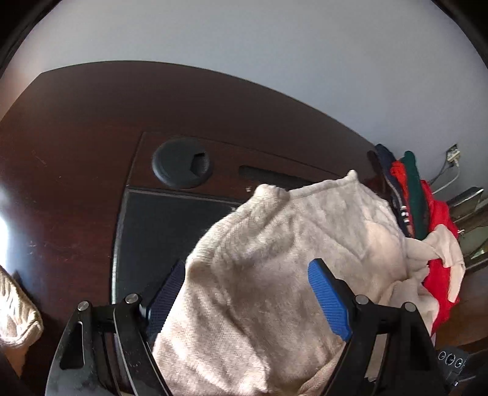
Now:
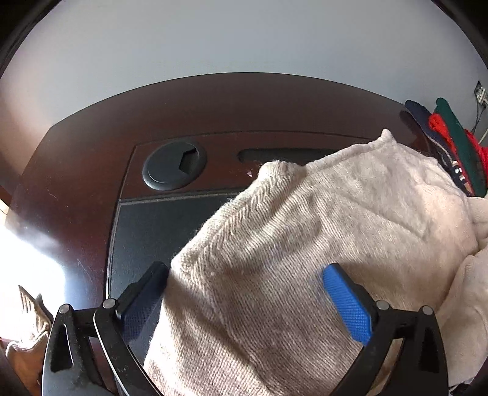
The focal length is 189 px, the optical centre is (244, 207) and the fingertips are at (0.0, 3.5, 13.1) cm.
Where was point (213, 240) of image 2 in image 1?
[224, 241]
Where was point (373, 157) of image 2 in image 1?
[337, 193]
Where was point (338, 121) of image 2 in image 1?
[317, 154]
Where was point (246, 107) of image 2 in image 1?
[248, 125]
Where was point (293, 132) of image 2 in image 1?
[282, 159]
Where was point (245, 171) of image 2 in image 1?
[244, 186]
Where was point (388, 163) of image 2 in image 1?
[348, 199]
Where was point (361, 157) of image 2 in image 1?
[328, 192]
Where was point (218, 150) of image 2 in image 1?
[223, 160]
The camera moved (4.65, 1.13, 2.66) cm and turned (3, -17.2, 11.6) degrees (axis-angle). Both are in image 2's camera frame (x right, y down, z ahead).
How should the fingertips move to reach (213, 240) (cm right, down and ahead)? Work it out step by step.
Same point in image 1: (224, 241)
Lens distortion: small
With the camera's turn undone = (224, 241) rotated by (-3, 17.2, -11.6) degrees = (290, 250)
Shift in x = 290 − 213 = 77 px
Pixels from centre = 290 − 244 = 46 px
Depth = (focal length × move right − pixels from centre × move ahead) ÷ shift = (189 × 4.65 − 46 × 2.66) ÷ 77 = (878.85 − 122.36) ÷ 77 = 756.49 ÷ 77 = 9.8 cm
Right of the camera = (x − centre x) × depth ÷ focal length = (213 − 244) × 9.8 ÷ 189 = -1.6 cm
Down from the camera = (y − centre y) × depth ÷ focal length = (240 − 207) × 9.8 ÷ 189 = 1.7 cm
Offset = (right, down, depth) − fingertips = (-1.6, 1.7, 9.8) − (0.0, 3.5, 13.1) = (-1.6, -1.8, -3.3) cm
Between the fingers? no
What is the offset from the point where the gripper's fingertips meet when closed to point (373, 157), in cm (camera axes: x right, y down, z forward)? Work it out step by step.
Same point in image 1: (337, 193)
Lens distortion: too large to triangulate
Depth by eye ≈ 13.7 cm
Right of the camera ≈ 11.6 cm
Down from the camera ≈ -4.5 cm
Offset = (right, down, depth) − fingertips = (11.6, -4.5, 13.7) − (0.0, 3.5, 13.1) = (11.6, -8.0, 0.6) cm
Between the fingers? no
